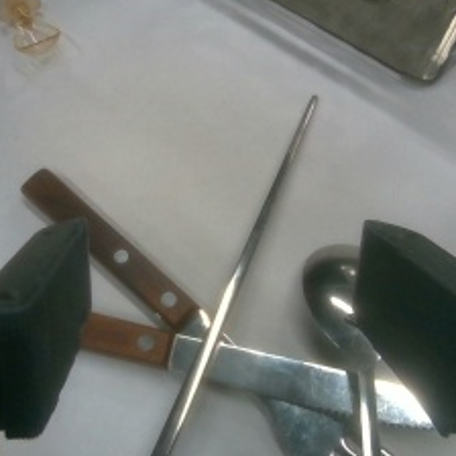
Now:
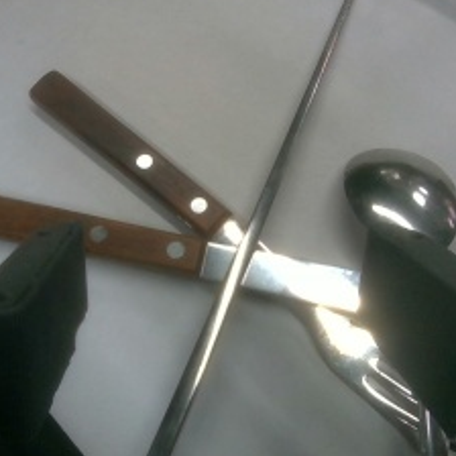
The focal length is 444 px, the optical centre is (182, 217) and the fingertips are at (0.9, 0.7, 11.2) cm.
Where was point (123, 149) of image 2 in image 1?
[103, 243]
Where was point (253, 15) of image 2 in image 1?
[226, 116]
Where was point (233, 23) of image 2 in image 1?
[208, 123]
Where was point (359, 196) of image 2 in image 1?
[318, 289]
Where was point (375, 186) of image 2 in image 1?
[331, 281]
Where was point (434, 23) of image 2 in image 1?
[388, 127]
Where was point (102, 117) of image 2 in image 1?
[85, 213]
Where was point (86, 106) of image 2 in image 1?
[71, 203]
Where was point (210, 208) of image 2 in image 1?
[180, 301]
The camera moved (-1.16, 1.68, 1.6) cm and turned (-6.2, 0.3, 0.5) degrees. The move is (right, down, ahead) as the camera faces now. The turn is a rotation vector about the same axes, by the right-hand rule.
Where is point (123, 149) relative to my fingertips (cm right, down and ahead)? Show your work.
Same point in image 1: (103, 243)
Lens distortion: small
With the camera's turn undone = (103, 243) rotated by (6.2, -0.3, -0.5) degrees = (101, 196)
Shift in y = 196 - 149 = 47 px
Pixels from centre = 196 - 217 = -21 px
Depth = (focal length * move down - pixels from centre * move ahead) / shift = (444 * 1.68 - (-21) * 1.6) / 47 = (745.92 - (-33.6)) / 47 = 779.52 / 47 = 16.6 cm
Right of the camera = (x - centre x) * depth / focal length = (123 - 182) * 16.6 / 444 = -2.2 cm
Down from the camera = (y - centre y) * depth / focal length = (149 - 217) * 16.6 / 444 = -2.5 cm
Offset = (right, down, depth) - fingertips = (-2.2, -2.5, 16.6) - (0.9, 0.7, 11.2) = (-3.1, -3.2, 5.4) cm
Between the fingers? no
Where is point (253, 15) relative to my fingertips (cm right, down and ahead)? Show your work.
Same point in image 1: (226, 116)
Lens distortion: small
With the camera's turn undone = (226, 116) rotated by (6.2, -0.3, -0.5) degrees = (224, 64)
Shift in y = 64 - 15 = 49 px
Pixels from centre = 64 - 217 = -153 px
Depth = (focal length * move down - pixels from centre * move ahead) / shift = (444 * 1.68 - (-153) * 1.6) / 49 = (745.92 - (-244.8)) / 49 = 990.72 / 49 = 20.2 cm
Right of the camera = (x - centre x) * depth / focal length = (253 - 182) * 20.2 / 444 = 3.2 cm
Down from the camera = (y - centre y) * depth / focal length = (15 - 217) * 20.2 / 444 = -9.2 cm
Offset = (right, down, depth) - fingertips = (3.2, -9.2, 20.2) - (0.9, 0.7, 11.2) = (2.3, -9.9, 9.0) cm
Between the fingers? no
